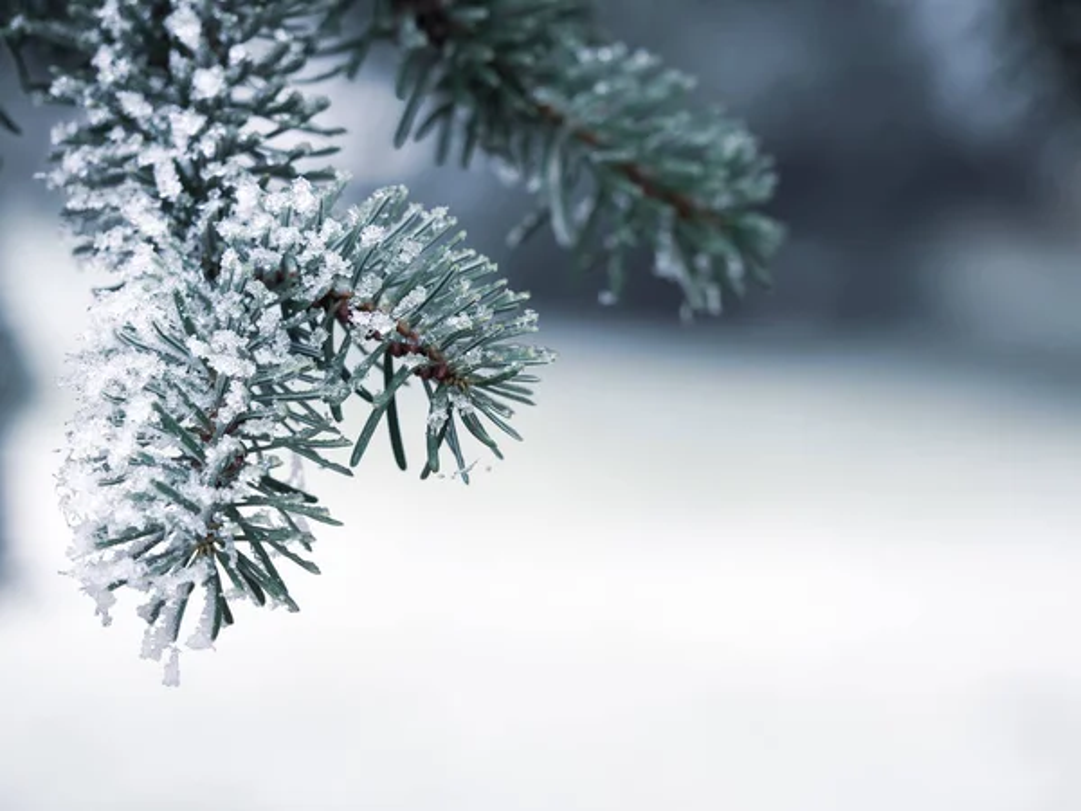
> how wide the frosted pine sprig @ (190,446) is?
approximately 6.2 centimeters
